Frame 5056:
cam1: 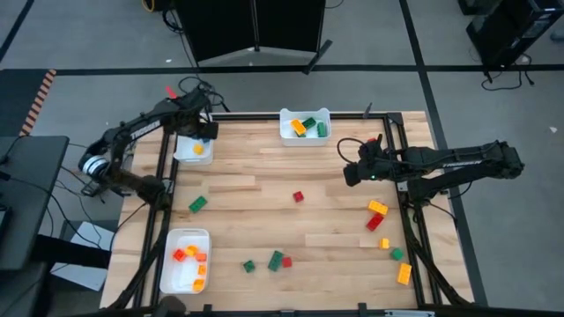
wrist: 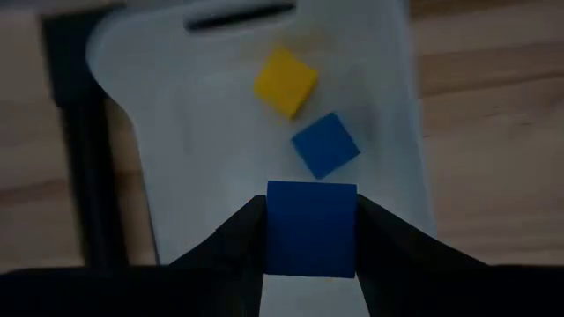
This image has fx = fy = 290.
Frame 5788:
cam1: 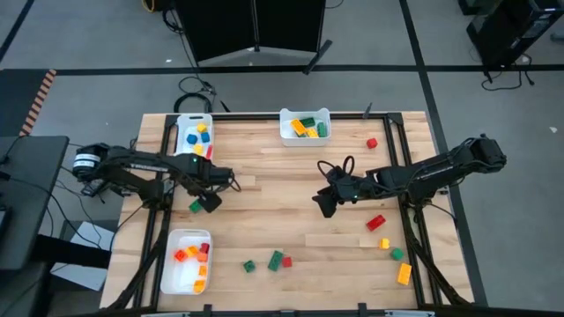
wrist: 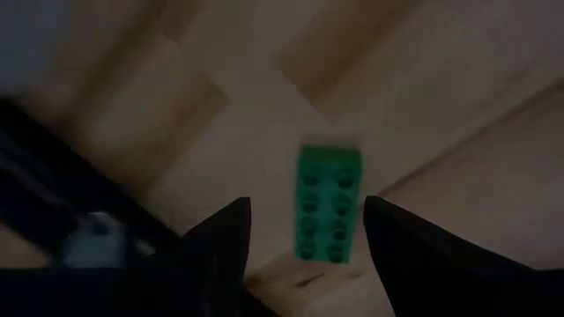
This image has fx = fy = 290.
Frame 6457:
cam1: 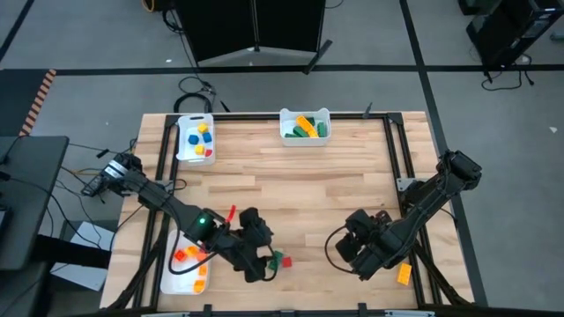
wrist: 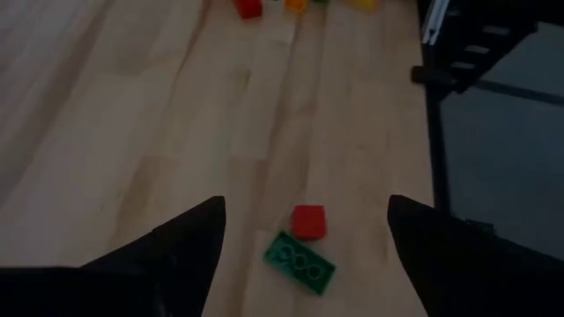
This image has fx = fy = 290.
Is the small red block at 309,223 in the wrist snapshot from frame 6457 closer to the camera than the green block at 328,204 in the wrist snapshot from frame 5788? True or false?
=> False.
